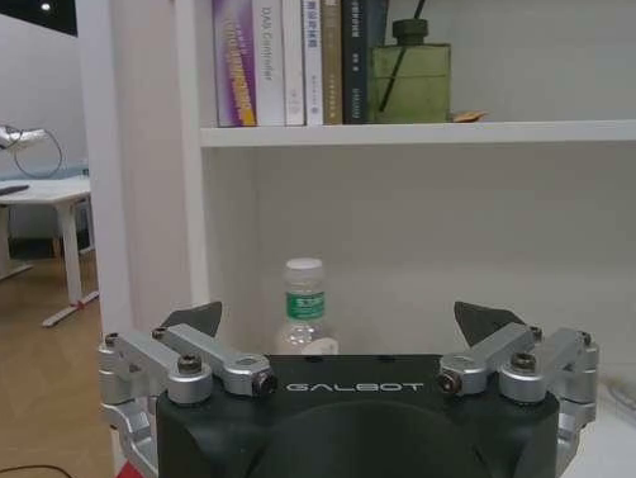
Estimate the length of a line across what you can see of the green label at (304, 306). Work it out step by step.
True size ≈ 3.8 cm
Opposite edges: (286, 306), (323, 306)
Size in the image = 323 - 286 = 37 px
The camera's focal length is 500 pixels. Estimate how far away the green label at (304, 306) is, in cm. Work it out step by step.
Distance from the camera = focal length * true size / size in the image = 500 * 3.8 / 37 = 51.4 cm
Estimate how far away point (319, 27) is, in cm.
50.5
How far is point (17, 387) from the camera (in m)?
2.144
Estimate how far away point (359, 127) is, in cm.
46.3
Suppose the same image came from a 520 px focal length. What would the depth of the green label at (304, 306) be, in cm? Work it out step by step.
Distance from the camera = focal length * true size / size in the image = 520 * 3.8 / 37 = 53.4 cm
